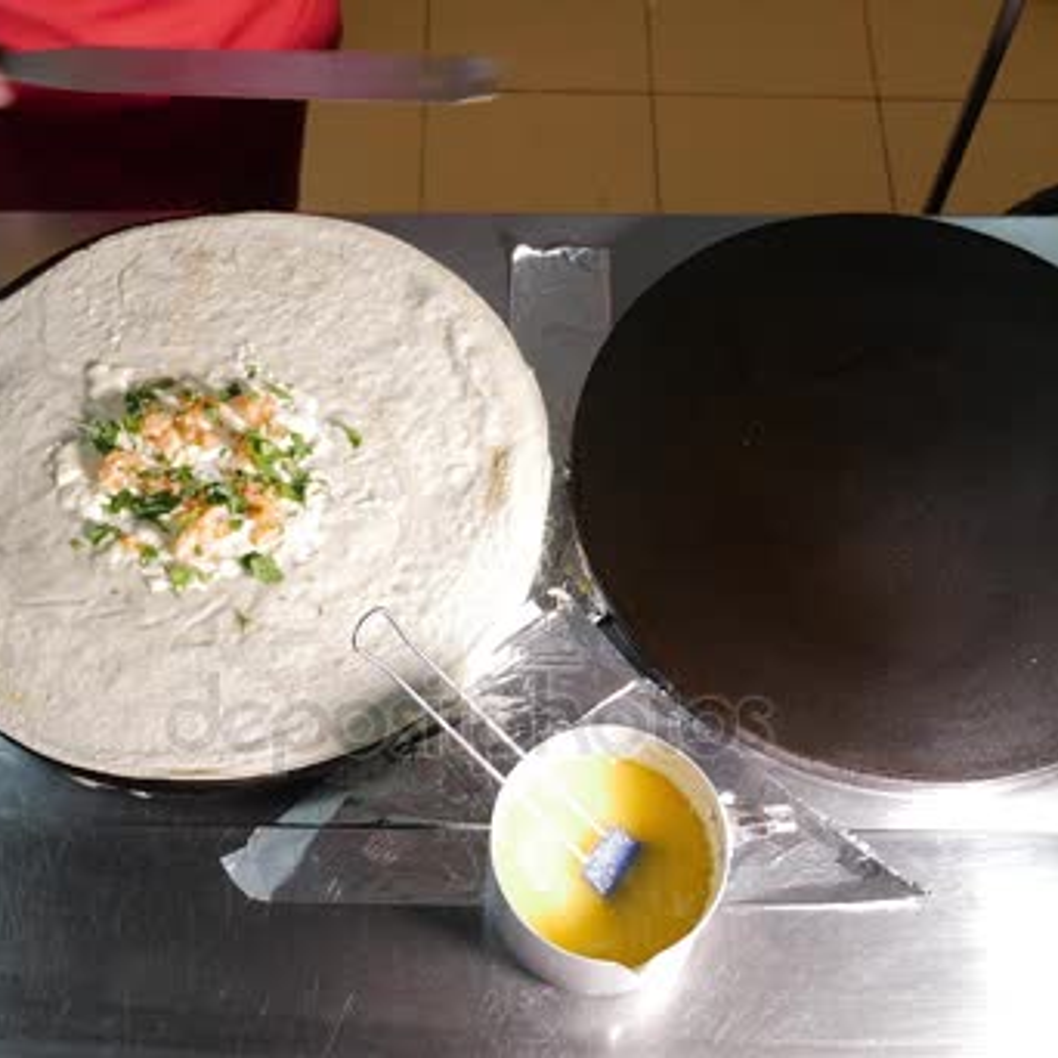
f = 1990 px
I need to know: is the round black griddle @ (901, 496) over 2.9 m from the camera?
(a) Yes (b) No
b

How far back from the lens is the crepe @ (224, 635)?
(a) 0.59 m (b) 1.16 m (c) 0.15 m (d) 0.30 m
b

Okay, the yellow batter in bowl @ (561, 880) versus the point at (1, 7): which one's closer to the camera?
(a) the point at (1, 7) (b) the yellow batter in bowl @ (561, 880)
b

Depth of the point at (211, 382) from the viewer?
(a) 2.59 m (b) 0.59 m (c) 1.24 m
c

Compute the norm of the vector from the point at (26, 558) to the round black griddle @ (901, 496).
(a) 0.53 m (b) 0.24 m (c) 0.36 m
a

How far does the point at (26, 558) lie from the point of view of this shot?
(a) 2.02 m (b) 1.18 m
b

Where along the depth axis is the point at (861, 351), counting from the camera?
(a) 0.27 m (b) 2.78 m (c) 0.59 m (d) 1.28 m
d

